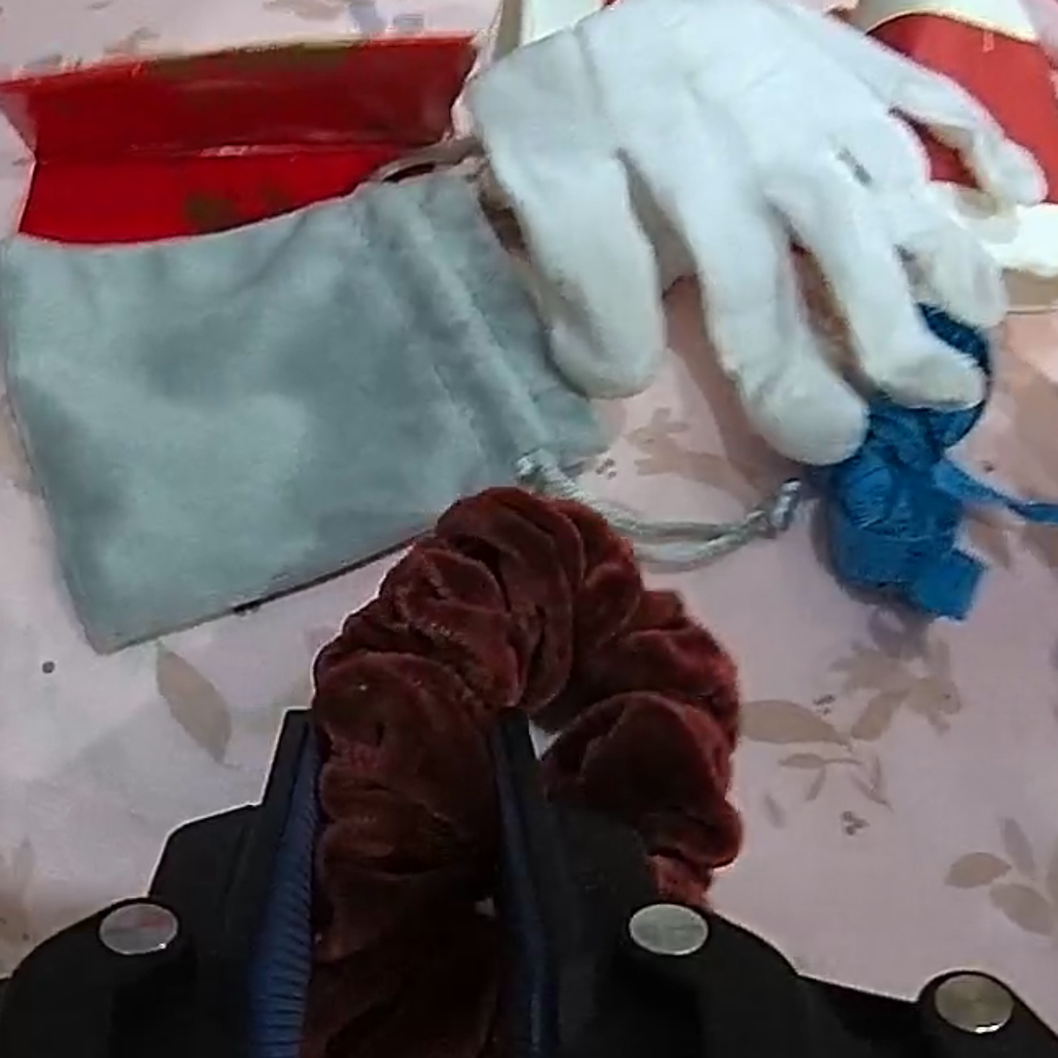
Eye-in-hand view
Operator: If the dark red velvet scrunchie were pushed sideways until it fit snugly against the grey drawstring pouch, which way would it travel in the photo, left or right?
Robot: left
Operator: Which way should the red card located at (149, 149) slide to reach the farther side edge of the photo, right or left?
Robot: right
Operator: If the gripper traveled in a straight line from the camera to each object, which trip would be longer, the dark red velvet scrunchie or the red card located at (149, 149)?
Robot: the red card
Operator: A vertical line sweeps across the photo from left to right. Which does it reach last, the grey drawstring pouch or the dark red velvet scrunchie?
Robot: the dark red velvet scrunchie
